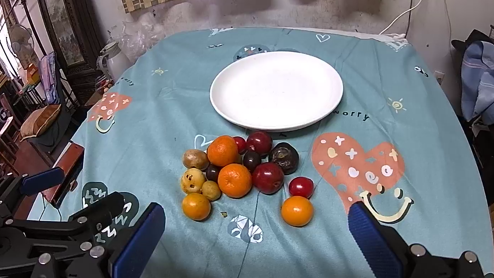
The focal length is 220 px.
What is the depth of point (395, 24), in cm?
84.2
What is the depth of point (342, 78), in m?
0.434
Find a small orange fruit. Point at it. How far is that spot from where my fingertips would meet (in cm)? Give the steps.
Where the fingertips would meet: pixel (260, 202), depth ~ 12.9 cm
Small orange fruit: pixel (234, 180), depth ~ 27.9 cm
Forward = object depth - fingertip depth = 27.9 - 12.9 = 15.0 cm
Right of the fingertips ~ -3.2 cm
Down from the fingertips ~ 1.3 cm
Straight-line distance = sqrt(forward**2 + right**2 + down**2) = sqrt(15.0**2 + (-3.2)**2 + 1.3**2) = 15.4 cm
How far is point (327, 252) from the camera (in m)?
0.230
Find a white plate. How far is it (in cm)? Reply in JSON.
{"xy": [271, 91], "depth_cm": 43.3}
